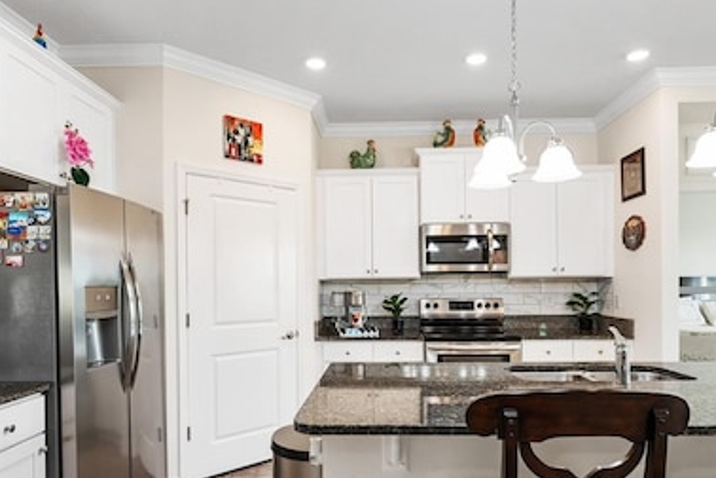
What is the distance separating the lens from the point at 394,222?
472 centimetres

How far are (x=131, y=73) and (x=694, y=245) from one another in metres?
6.38

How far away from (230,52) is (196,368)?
2012 millimetres

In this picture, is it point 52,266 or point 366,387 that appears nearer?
point 366,387

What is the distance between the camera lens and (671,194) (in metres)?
3.74

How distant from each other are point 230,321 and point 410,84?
83.3 inches

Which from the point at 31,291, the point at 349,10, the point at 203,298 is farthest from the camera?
the point at 203,298

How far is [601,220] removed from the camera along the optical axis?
459 cm

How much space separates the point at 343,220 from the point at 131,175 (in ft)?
5.83

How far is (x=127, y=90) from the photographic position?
3.55 meters

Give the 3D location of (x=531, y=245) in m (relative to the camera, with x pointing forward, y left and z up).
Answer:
(4.65, -1.48, -0.07)

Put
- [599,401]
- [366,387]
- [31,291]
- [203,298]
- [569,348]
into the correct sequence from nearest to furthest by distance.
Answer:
[599,401] → [366,387] → [31,291] → [203,298] → [569,348]

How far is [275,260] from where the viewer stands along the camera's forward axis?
403cm

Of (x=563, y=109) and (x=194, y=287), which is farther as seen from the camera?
(x=563, y=109)

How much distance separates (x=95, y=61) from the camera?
3.54m

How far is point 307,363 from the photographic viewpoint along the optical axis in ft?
13.8

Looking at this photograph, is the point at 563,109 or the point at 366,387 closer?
the point at 366,387

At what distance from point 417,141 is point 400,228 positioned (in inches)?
35.3

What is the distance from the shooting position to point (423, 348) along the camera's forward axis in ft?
14.1

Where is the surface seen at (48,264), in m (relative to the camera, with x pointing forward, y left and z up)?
(2.33, 1.30, -0.12)

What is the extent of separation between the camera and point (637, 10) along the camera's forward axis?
9.89 ft

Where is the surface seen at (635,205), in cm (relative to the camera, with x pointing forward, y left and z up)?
(420, -213, 24)

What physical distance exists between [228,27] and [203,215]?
3.79ft
